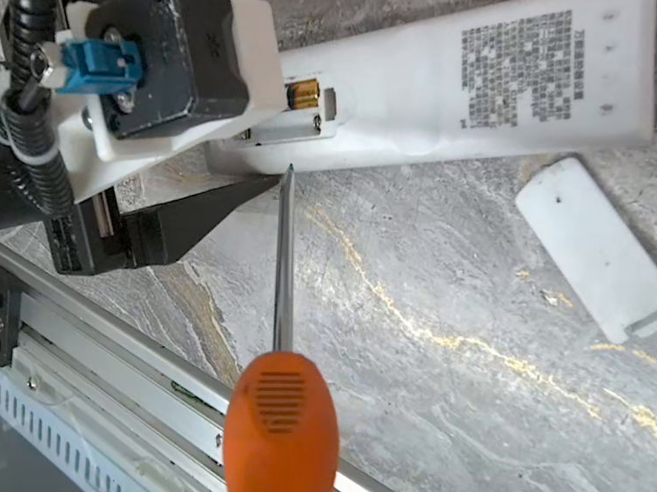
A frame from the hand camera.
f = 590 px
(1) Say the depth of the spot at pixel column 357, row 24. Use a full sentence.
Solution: The spot at pixel column 357, row 24 appears at a camera distance of 25.0 cm.
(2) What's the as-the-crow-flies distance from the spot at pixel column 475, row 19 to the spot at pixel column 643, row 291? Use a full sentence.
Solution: The segment joining the spot at pixel column 475, row 19 and the spot at pixel column 643, row 291 has a length of 10.3 cm.
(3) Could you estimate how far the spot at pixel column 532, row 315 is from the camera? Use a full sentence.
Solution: Relative to the camera, the spot at pixel column 532, row 315 sits at a depth of 23.2 cm.
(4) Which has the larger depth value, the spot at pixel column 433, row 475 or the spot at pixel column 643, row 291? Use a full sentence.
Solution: Comparing the spot at pixel column 433, row 475 with the spot at pixel column 643, row 291, the object at greater depth is the spot at pixel column 433, row 475.
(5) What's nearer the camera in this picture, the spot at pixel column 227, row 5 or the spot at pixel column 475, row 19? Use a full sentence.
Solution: Measured from the camera, the closer of the spot at pixel column 227, row 5 and the spot at pixel column 475, row 19 is the spot at pixel column 227, row 5.
